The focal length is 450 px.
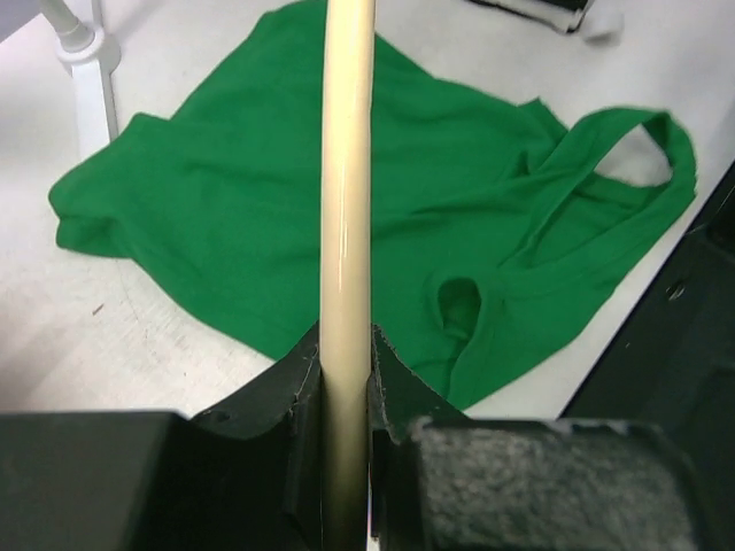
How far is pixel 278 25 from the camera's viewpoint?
469mm

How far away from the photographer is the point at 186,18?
50.1 centimetres

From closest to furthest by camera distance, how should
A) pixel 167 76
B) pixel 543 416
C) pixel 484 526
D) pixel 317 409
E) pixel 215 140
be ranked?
pixel 484 526, pixel 317 409, pixel 543 416, pixel 215 140, pixel 167 76

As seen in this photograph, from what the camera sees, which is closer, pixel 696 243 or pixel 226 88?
pixel 696 243

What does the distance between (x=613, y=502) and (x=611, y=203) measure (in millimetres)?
401

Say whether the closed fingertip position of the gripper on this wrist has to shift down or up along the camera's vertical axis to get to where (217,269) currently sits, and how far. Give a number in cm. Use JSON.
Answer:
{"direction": "up", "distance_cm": 2.7}

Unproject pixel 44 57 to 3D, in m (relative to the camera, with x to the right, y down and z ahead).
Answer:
(-0.358, -0.248, 0.498)

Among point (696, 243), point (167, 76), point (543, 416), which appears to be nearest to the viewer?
point (543, 416)

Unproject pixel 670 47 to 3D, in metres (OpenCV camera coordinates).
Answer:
(0.295, -0.225, 0.431)

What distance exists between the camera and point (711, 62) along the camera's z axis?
0.42 metres

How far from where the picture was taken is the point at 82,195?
386mm

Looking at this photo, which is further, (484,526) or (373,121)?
(373,121)

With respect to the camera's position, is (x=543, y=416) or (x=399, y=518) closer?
(x=399, y=518)

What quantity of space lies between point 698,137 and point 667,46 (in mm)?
106

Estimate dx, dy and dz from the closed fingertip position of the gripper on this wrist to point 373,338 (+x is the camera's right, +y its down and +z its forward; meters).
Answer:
(0.007, -0.001, -0.024)

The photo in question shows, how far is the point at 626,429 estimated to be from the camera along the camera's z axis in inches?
1.30

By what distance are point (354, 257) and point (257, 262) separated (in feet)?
0.95

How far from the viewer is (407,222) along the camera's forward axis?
378 millimetres

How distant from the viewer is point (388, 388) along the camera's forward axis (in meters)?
0.09

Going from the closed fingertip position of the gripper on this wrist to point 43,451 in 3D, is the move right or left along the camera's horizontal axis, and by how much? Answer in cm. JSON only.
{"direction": "left", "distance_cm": 1.8}

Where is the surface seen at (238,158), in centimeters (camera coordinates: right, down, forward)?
(-11.7, -11.2, 41.5)

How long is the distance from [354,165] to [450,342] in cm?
25.8

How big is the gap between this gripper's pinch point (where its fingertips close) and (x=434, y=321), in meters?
0.21

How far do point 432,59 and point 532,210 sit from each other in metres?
0.20

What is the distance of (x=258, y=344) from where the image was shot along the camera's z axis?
35.7 cm

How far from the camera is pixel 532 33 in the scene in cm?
45.2

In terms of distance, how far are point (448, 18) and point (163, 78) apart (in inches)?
12.06
